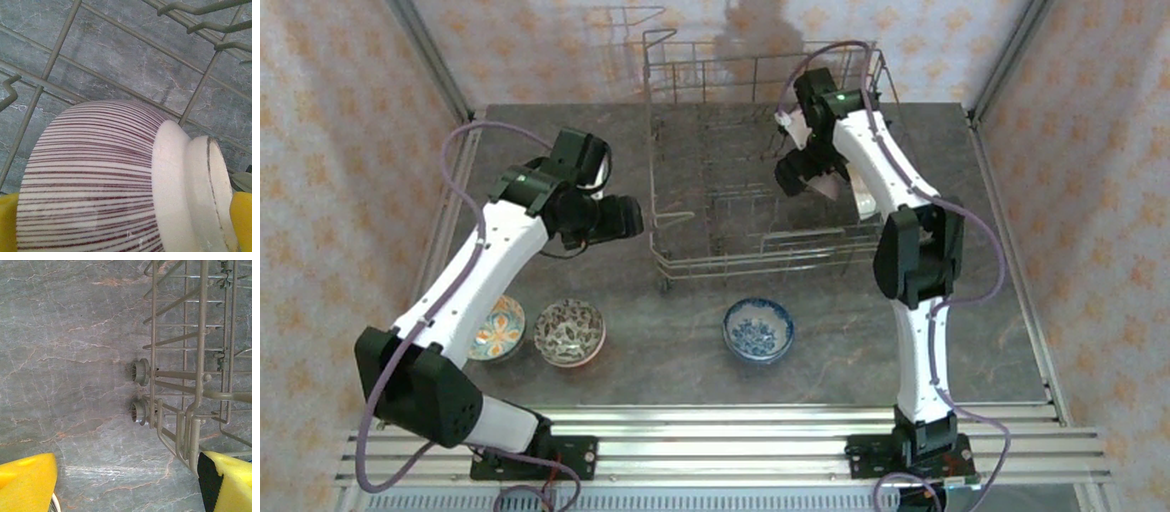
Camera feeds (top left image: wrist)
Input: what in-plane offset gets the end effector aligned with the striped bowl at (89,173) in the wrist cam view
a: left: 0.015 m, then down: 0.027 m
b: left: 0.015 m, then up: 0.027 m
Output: b
